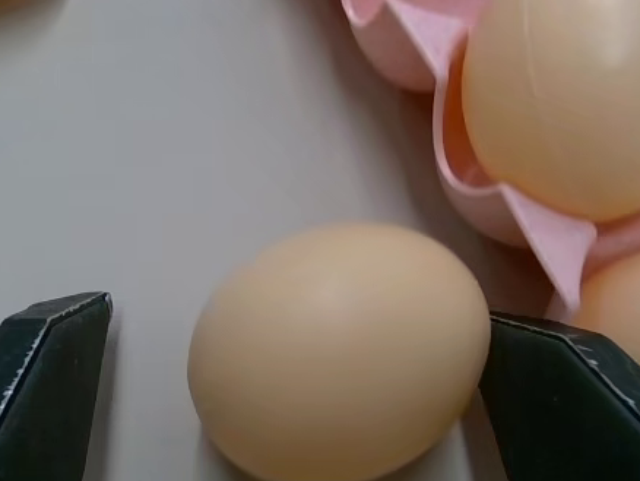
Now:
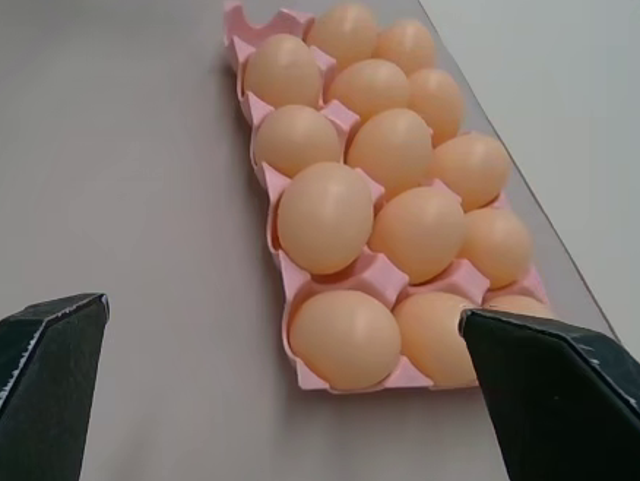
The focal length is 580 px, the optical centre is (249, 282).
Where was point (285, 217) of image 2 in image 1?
[493, 99]
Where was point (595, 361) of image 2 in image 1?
on the gripper
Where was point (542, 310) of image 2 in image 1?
out of view
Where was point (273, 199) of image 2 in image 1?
[442, 71]
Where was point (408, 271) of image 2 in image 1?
out of view
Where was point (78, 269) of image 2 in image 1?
hidden
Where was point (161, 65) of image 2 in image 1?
out of view
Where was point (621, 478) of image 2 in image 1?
on the gripper
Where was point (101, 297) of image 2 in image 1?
on the gripper
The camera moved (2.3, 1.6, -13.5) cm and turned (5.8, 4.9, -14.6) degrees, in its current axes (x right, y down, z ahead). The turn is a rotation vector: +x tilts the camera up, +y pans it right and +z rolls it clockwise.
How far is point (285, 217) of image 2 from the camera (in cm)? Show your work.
Match in image 1: (493, 99)
Lens distortion: small
Without the rotation = (493, 99) rotated by (-5.8, -4.9, 14.6) degrees = (461, 223)
Disparity in x = 461 - 285 = 176 px
Pixels from centre = 461 - 249 = 212 px
Depth = (focal length * move right - pixels from centre * move ahead) / disparity = (580 * 2.3 - 212 * (-13.5)) / 176 = (1334 - (-2862)) / 176 = 4196 / 176 = 23.8 cm
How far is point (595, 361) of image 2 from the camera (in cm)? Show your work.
Match in image 1: it moves with the camera, so can't triangulate
Depth ~ 6.9 cm
